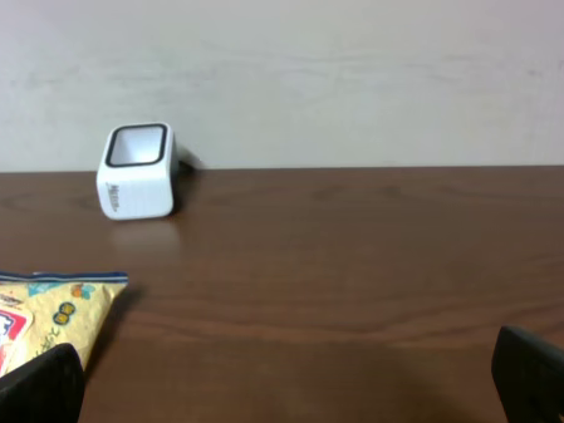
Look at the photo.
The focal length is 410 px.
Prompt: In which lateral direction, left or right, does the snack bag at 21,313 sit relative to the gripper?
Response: left

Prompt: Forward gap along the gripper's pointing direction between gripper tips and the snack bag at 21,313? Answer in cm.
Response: around 18.1 centimeters

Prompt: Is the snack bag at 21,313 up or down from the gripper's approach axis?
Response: down

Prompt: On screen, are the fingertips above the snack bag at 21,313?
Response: no

